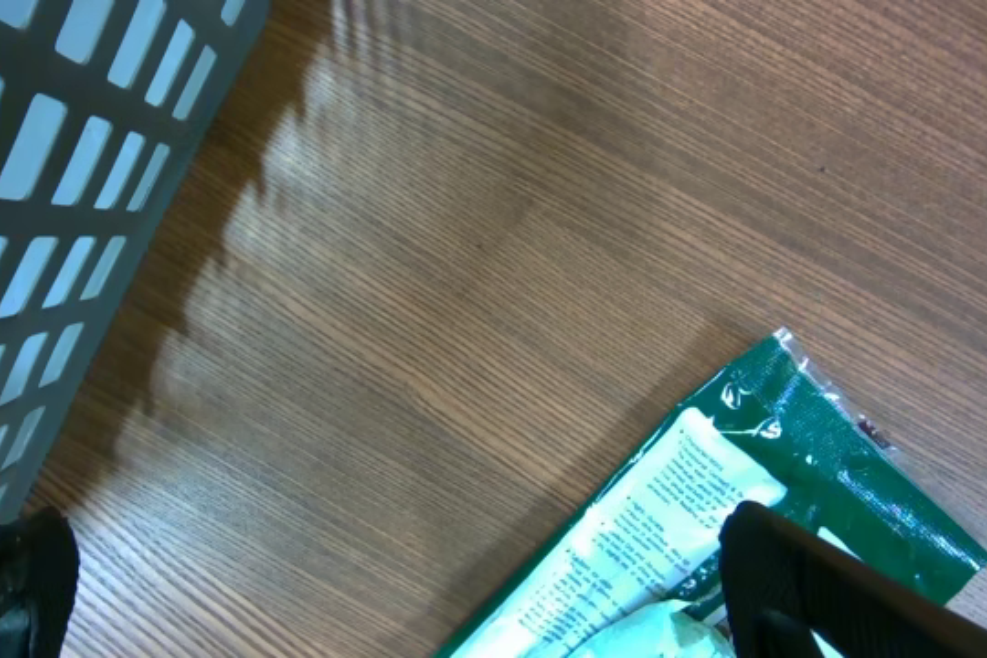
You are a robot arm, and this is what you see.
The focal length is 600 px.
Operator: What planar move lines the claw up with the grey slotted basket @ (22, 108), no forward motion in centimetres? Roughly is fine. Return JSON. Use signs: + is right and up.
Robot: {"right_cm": -9, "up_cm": 6}
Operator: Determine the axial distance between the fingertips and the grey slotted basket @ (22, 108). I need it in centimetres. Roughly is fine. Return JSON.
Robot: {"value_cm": 8}
